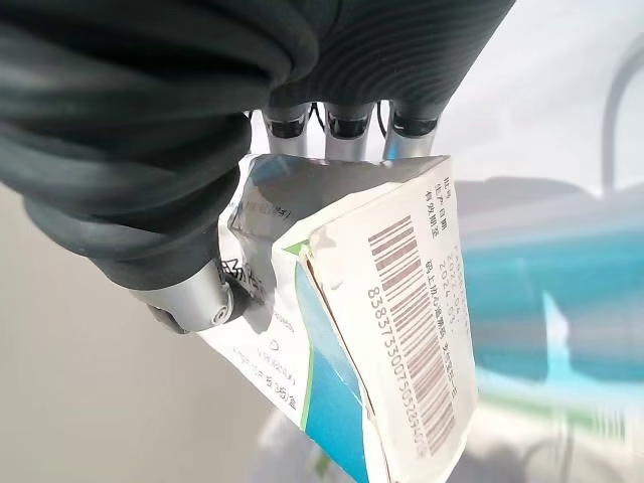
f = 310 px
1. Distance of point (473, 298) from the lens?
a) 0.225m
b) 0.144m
a
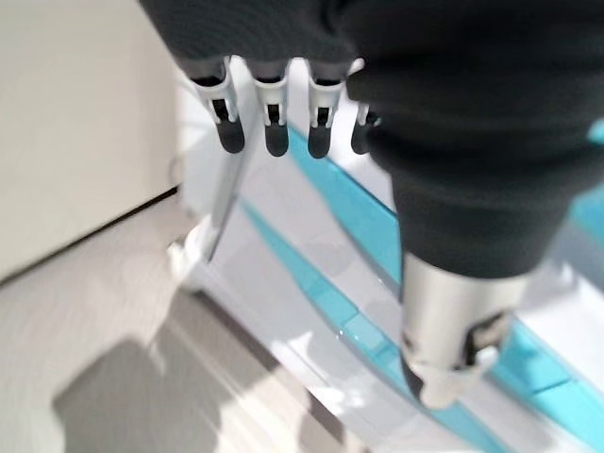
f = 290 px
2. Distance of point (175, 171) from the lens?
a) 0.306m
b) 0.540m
b
